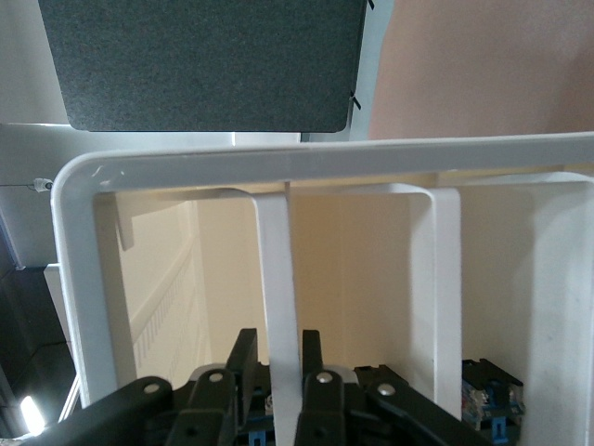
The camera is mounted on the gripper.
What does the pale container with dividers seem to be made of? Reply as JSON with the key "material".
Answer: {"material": "plastic"}
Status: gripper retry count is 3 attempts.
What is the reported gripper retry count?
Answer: 3 attempts
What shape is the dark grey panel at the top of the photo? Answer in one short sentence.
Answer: It looks like a flat rectangle with rounded corners.
Report the depth value at the drawer at <325, 157>. Measure in centimeters.
Answer: 12.7cm
Give me the depth of the spot at pixel <148, 409>. Measure in centimeters.
Answer: 10.4cm
What's the z-distance of the spot at pixel <86, 220> from the camera (centimeters)?
Answer: 11.2cm
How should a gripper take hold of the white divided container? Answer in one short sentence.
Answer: Grip it firmly by its rim and keep it level so nothing inside spills.
Which object, the spot at pixel <336, 420> or the spot at pixel <522, 330>, has more distance to the camera?
Answer: The spot at pixel <522, 330>
